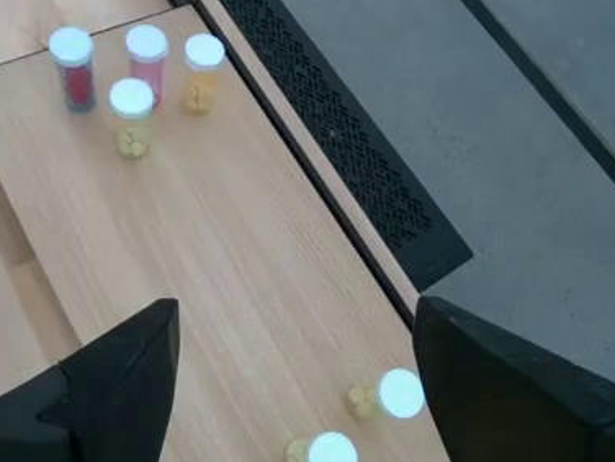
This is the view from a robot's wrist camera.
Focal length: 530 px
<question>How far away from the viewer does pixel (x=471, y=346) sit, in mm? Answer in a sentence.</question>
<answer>The distance between the camera and pixel (x=471, y=346) comes out to 85 mm.</answer>
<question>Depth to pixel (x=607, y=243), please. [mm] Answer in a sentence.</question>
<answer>From the lens, pixel (x=607, y=243) is about 1595 mm away.</answer>
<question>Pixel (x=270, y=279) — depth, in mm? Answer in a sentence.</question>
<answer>The distance between the lens and pixel (x=270, y=279) is 366 mm.</answer>
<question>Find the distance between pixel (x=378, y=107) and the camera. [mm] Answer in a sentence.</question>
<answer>The distance between the lens and pixel (x=378, y=107) is 1571 mm.</answer>
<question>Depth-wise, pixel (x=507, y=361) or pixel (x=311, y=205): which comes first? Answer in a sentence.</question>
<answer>Looking at pixel (x=507, y=361) and pixel (x=311, y=205), the camera sits closer to pixel (x=507, y=361).</answer>
